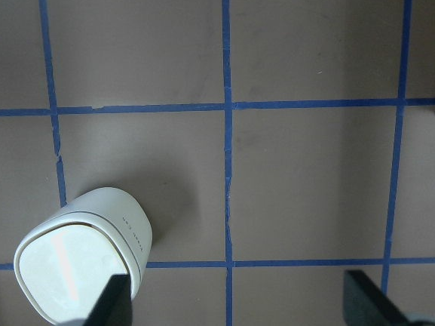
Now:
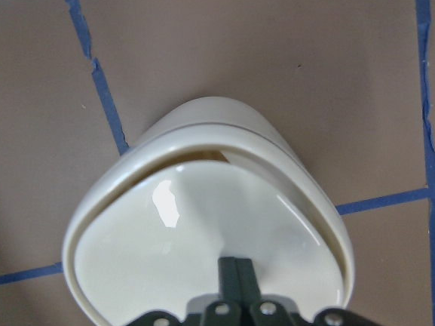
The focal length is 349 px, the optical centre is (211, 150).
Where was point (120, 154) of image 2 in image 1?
[61, 207]
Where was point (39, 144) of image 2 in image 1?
[17, 192]
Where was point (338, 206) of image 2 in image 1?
[175, 262]
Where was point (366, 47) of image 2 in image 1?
[198, 181]
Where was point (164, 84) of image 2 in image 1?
[93, 176]
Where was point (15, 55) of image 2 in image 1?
[17, 144]
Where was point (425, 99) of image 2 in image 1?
[227, 214]
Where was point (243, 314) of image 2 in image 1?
on the gripper
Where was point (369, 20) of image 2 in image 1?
[201, 169]
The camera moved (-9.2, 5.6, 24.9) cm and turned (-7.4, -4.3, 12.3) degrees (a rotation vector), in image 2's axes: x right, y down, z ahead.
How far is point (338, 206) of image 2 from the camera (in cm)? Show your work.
Same point in image 1: (175, 262)
Lens distortion: small
Without the rotation = (175, 262) rotated by (7.4, 4.3, -12.3) degrees = (221, 216)
Shift in x = 221 − 338 = -117 px
Pixels from centre = 221 − 211 = 10 px
Depth = (focal length × move right − pixels from centre × move ahead) ÷ shift = (349 × (-9.2) − 10 × 24.9) ÷ (-117) = (-3210.8 − 249) ÷ (-117) = -3459.8 ÷ (-117) = 29.6 cm
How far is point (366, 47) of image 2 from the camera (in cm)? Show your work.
Same point in image 1: (198, 181)
Lens distortion: small
Without the rotation = (198, 181) rotated by (7.4, 4.3, -12.3) degrees = (226, 135)
Shift in x = 226 − 366 = -140 px
Pixels from centre = 226 − 211 = 15 px
Depth = (focal length × move right − pixels from centre × move ahead) ÷ shift = (349 × (-9.2) − 15 × 24.9) ÷ (-140) = (-3210.8 − 373.5) ÷ (-140) = -3584.3 ÷ (-140) = 25.6 cm
